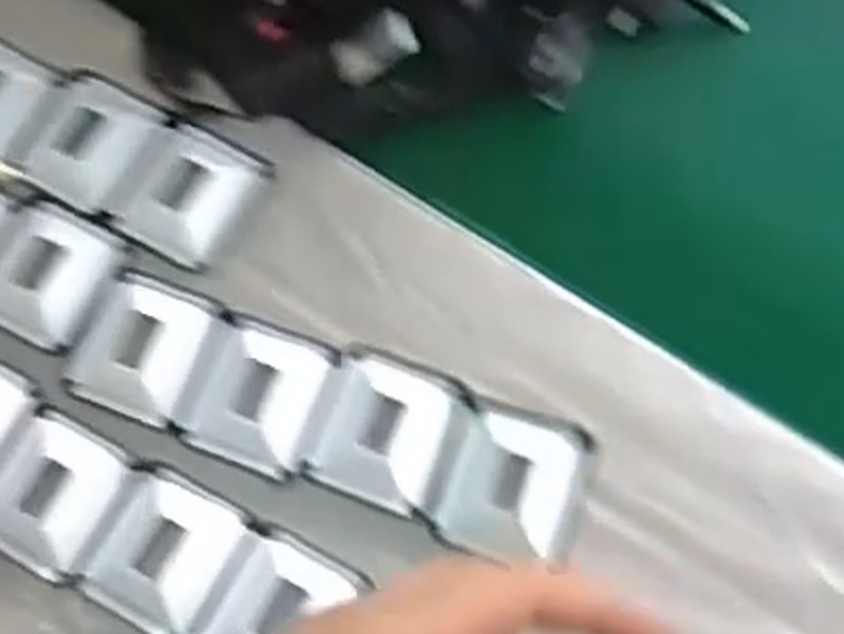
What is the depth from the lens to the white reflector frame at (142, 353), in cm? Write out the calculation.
Opposite edges: (168, 284), (112, 413)
True size across the line of sight ≈ 7.7 cm
Apparent size = √((168 - 112)² + (413 - 284)²) = 141 px
Focal length ≈ 1290 px
Depth = focal length · true size / apparent size = 1290 · 7.7 / 141 = 70.4 cm
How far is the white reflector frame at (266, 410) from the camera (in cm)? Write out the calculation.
Opposite edges: (279, 329), (230, 465)
True size across the line of sight ≈ 7.5 cm
Apparent size = √((279 - 230)² + (465 - 329)²) = 145 px
Depth = focal length · true size / apparent size = 1290 · 7.5 / 145 = 66.7 cm
